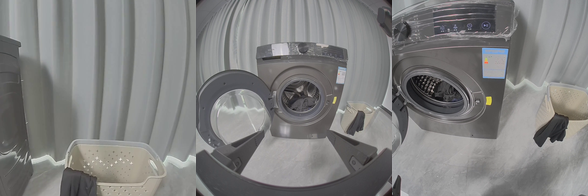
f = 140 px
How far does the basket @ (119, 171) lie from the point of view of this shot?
Depth: 68.7cm.

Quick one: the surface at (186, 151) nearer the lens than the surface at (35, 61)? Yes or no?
No.

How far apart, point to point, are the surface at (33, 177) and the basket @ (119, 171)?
Estimated: 56.5cm.

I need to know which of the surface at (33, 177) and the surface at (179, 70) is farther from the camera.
That would be the surface at (179, 70).

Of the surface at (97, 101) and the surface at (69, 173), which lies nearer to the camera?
The surface at (69, 173) is closest.

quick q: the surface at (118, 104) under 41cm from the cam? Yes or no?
No.

